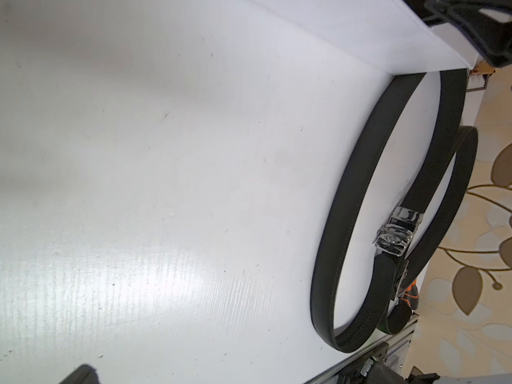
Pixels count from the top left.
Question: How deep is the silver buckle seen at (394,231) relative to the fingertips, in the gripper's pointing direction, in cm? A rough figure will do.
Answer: The silver buckle seen at (394,231): 31 cm.

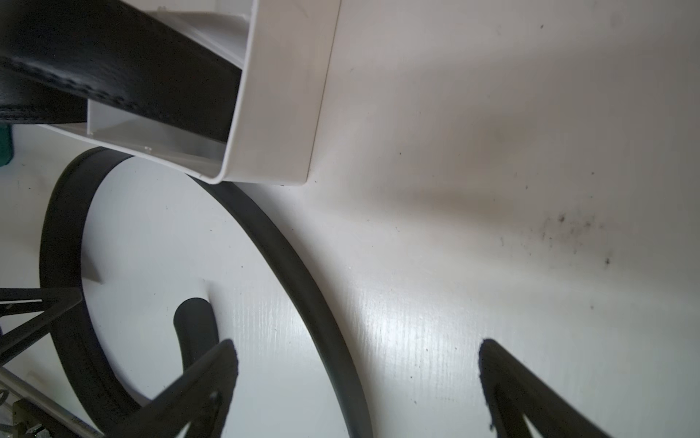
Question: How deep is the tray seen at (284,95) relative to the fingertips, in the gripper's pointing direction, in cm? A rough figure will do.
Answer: The tray seen at (284,95): 10 cm.

